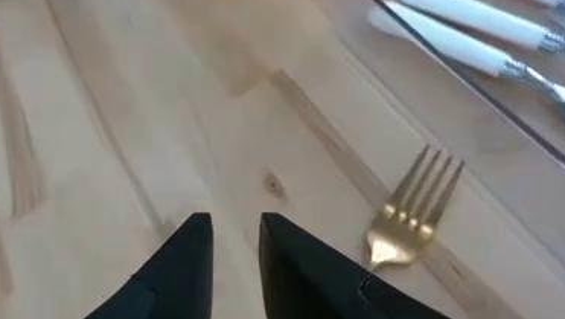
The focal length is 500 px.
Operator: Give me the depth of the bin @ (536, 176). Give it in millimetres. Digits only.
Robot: 259
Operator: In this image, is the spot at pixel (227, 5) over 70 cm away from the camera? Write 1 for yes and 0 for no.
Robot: 0
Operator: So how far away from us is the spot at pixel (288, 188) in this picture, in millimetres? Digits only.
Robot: 283
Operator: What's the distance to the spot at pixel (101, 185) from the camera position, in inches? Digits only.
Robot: 12
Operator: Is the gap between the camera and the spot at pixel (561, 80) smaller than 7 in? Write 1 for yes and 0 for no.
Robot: 0
